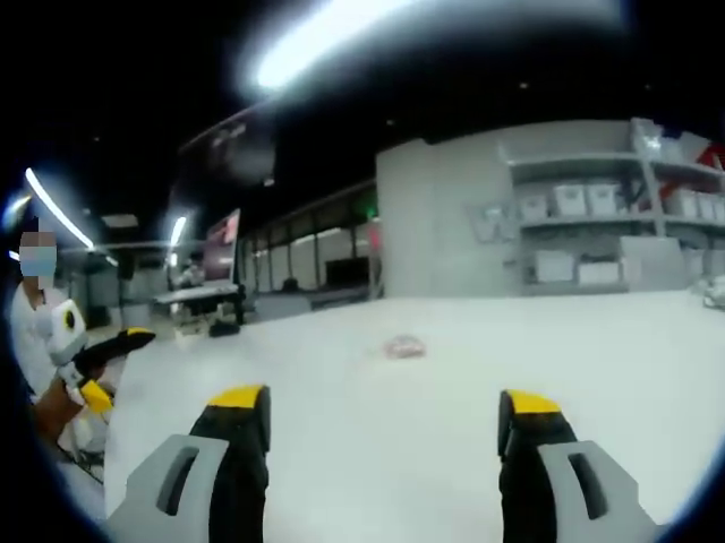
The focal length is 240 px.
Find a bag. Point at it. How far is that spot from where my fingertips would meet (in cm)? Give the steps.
Where the fingertips would meet: pixel (398, 379), depth ≈ 12.8 cm
Bag: pixel (403, 347), depth ≈ 40.0 cm
Ahead = object depth − fingertip depth = 40.0 − 12.8 = 27.2 cm
Right of the fingertips ≈ 3.2 cm
Down from the fingertips ≈ 5.8 cm
Total distance = √(ahead² + right² + down²) = √(27.2² + 3.2² + 5.8²) = 28.0 cm
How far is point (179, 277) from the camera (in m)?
3.44
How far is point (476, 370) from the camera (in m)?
0.30
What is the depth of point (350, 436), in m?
0.18
